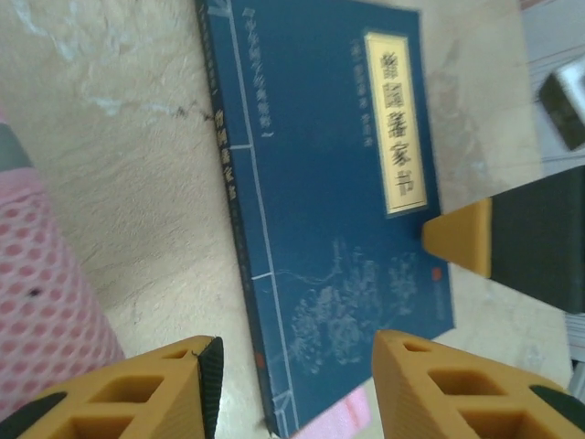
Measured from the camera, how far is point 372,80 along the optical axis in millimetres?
177

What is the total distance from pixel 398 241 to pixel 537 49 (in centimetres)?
37.8

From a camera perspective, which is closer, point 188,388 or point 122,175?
point 188,388

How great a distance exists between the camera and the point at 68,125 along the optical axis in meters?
0.10

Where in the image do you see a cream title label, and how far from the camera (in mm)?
(394, 137), 186 mm

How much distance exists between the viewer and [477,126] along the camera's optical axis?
28.4 cm

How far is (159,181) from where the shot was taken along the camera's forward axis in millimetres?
122

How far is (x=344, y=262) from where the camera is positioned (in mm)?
162

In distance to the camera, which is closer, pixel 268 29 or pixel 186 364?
pixel 186 364

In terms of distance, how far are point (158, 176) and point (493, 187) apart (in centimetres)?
28.0

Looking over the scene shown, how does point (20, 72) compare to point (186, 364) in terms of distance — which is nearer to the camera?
point (186, 364)

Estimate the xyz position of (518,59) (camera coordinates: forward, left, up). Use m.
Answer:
(0.349, -0.228, 0.156)

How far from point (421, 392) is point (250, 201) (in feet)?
0.29

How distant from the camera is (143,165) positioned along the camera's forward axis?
11.9 centimetres

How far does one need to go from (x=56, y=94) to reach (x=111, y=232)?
0.143 ft

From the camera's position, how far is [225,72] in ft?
0.42

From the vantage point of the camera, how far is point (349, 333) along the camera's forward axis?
0.16 metres

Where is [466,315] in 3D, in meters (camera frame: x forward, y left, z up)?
(0.260, -0.130, -0.072)
